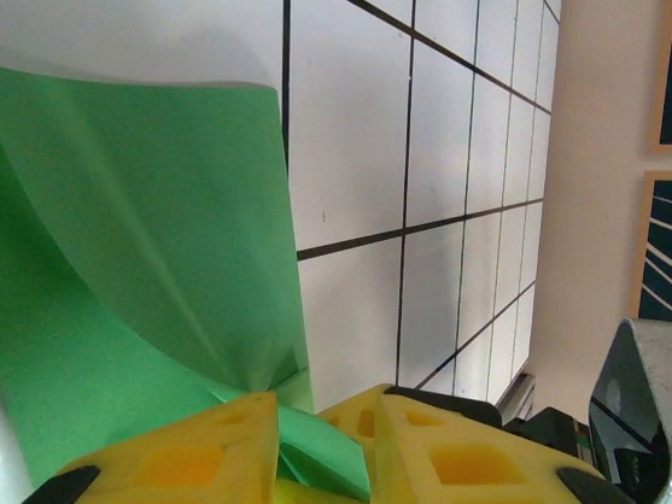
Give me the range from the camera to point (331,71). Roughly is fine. Approx. 18 cm
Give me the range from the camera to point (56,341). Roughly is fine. Approx. 10 cm
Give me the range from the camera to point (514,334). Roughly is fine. Approx. 53 cm
